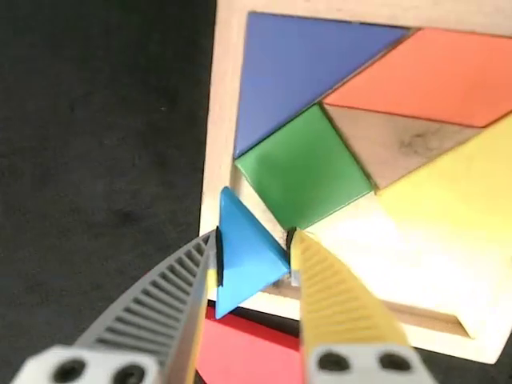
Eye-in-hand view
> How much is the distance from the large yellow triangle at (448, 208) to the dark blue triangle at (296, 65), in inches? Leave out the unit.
2.8
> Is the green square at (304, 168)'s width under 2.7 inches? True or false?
true
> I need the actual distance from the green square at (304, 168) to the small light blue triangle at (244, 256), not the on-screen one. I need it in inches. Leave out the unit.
1.4
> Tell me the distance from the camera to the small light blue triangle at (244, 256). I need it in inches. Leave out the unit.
4.7
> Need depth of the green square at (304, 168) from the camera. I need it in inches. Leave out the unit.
5.0
